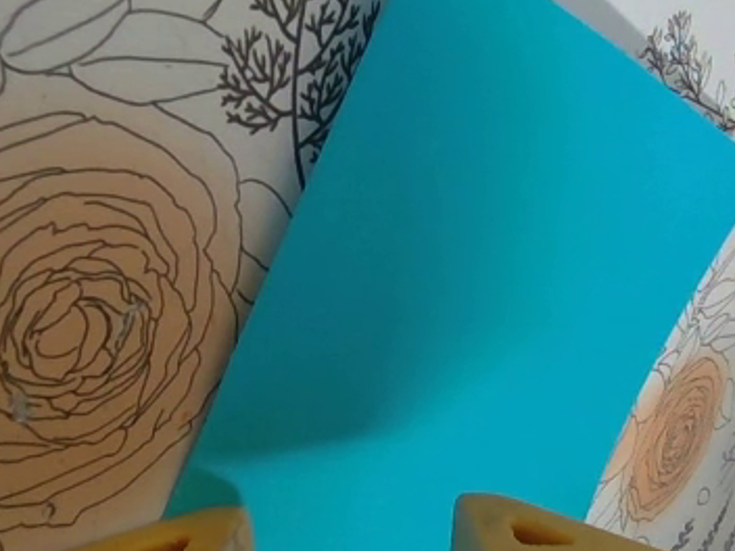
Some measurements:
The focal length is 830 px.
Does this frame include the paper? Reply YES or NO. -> YES
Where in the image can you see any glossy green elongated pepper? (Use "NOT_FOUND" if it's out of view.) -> NOT_FOUND
